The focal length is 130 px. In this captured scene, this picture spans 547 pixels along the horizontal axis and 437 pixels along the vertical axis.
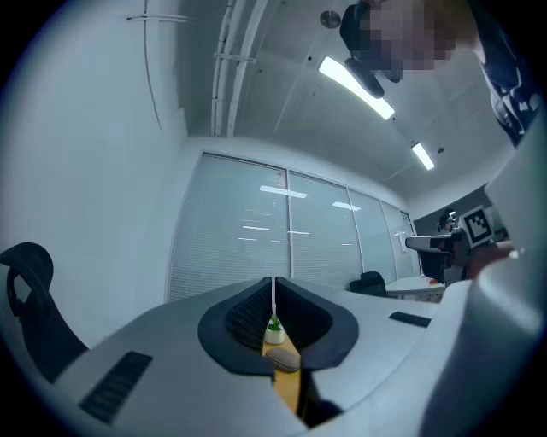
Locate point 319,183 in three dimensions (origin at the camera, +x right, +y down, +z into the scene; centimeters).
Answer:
(66.8, -46.9, 175.5)

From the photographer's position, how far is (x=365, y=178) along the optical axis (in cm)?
237.0

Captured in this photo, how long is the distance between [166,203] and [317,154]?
7.362 feet

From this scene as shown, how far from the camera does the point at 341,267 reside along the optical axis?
137.0 cm

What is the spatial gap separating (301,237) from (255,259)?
0.526m

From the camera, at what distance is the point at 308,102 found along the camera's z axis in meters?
1.708

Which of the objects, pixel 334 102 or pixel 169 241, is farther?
pixel 334 102

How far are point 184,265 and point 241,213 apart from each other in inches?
27.13

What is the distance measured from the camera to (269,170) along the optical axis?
1.543 metres

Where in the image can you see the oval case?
[285, 359]

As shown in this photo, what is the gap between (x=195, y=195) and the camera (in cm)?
114.4

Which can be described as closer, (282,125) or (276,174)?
(276,174)

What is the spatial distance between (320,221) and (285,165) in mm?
864

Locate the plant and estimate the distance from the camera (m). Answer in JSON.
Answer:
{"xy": [273, 331], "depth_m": 0.531}

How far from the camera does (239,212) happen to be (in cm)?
123.7

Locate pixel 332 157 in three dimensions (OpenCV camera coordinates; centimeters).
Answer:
(111.4, -111.1, 216.8)

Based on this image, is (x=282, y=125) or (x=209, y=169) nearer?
(x=209, y=169)

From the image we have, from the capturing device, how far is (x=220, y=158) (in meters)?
1.380

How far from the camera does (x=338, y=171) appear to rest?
2064mm
